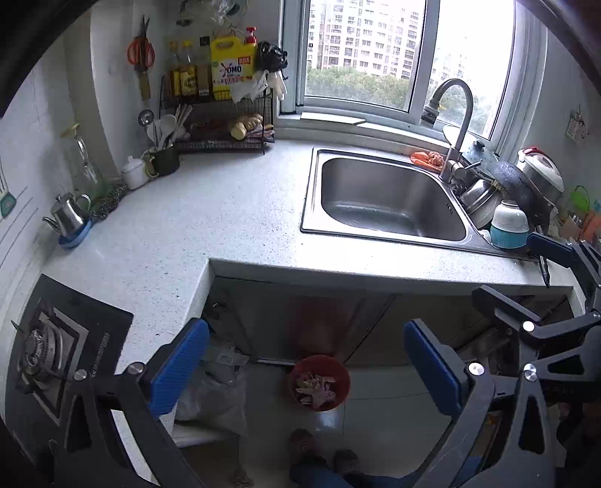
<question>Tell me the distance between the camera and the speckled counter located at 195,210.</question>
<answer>~43.7 cm</answer>
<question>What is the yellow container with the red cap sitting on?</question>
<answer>A black wire rack</answer>
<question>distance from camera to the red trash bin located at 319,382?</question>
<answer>~76.3 cm</answer>
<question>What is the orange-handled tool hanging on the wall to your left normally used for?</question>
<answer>Scissors like these are used for cutting things such as food packaging or ingredients.</answer>
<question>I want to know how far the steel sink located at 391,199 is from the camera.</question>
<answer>~73.0 cm</answer>
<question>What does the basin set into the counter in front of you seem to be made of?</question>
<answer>Stainless steel</answer>
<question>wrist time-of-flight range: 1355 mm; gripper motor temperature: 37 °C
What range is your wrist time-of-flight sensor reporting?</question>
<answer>1355 mm</answer>
